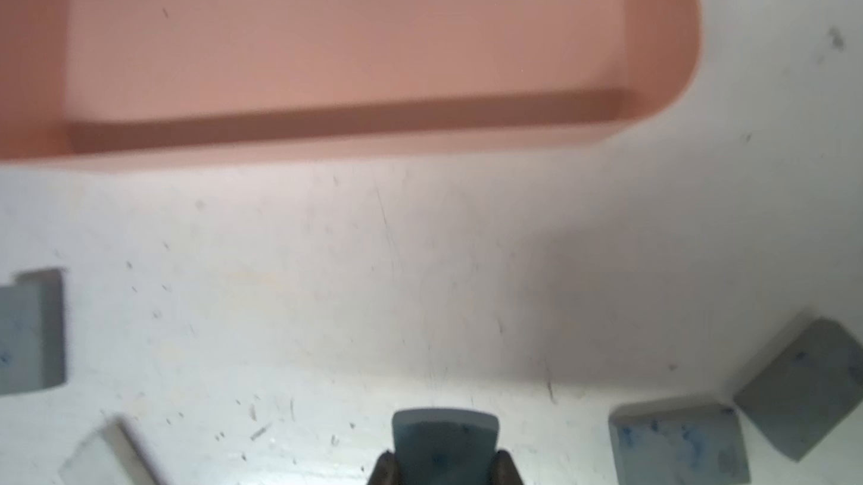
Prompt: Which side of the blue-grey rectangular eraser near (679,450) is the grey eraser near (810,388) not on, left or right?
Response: left

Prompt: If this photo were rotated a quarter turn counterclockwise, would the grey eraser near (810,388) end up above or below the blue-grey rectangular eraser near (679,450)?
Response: above

